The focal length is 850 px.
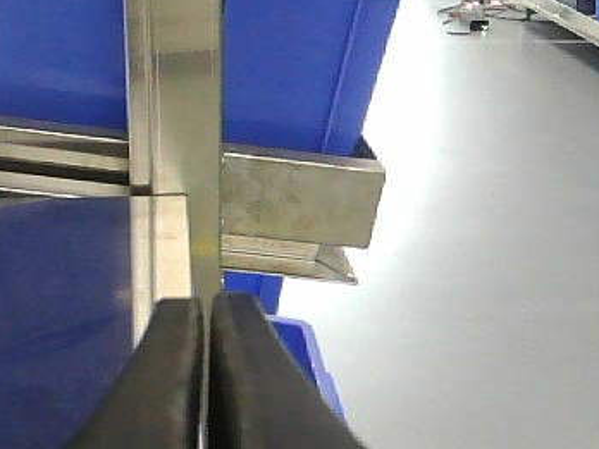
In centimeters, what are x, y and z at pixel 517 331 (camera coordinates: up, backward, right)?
(-24.6, -210.9, 50.5)

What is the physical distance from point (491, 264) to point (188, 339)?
2341 millimetres

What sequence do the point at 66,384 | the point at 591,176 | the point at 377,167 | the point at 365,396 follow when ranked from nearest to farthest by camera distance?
the point at 66,384, the point at 377,167, the point at 365,396, the point at 591,176

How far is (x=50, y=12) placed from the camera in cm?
61.1

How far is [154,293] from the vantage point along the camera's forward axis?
47.6 centimetres

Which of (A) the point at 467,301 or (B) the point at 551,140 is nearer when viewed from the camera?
(A) the point at 467,301

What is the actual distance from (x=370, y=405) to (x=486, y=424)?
0.741 feet

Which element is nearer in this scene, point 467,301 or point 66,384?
point 66,384

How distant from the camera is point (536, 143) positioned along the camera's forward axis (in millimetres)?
3203

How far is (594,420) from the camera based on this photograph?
1.84 metres

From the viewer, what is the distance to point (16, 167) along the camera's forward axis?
61.6cm

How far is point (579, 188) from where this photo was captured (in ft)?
9.39

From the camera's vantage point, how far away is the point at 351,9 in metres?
0.66

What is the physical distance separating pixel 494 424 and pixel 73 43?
4.624ft

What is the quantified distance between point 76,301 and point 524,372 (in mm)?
1644

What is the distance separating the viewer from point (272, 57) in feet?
2.16

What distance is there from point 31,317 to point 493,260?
207.1 cm

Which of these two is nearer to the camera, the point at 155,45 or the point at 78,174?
the point at 155,45

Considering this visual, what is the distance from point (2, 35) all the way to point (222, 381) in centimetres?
57.9

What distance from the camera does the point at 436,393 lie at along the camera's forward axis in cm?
187.5

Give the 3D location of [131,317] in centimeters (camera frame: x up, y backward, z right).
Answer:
(-5.0, -45.1, -8.9)

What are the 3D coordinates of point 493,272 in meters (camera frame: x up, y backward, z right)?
(-0.123, -2.350, 0.506)

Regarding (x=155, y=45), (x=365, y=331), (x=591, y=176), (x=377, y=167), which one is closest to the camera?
(x=155, y=45)
